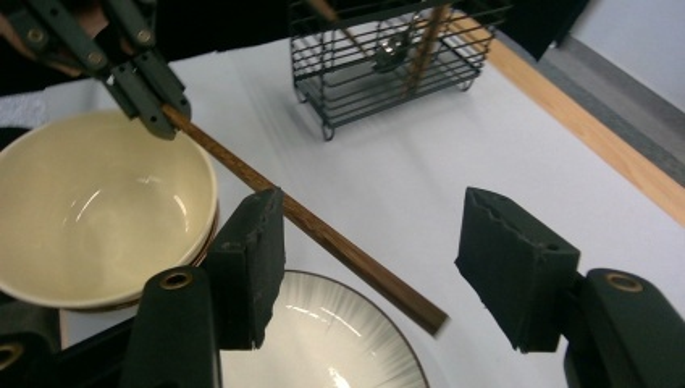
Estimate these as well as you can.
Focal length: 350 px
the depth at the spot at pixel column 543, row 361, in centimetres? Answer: 25.2 cm
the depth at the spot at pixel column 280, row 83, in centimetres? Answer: 40.8 cm
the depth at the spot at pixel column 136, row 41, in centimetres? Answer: 17.7 cm
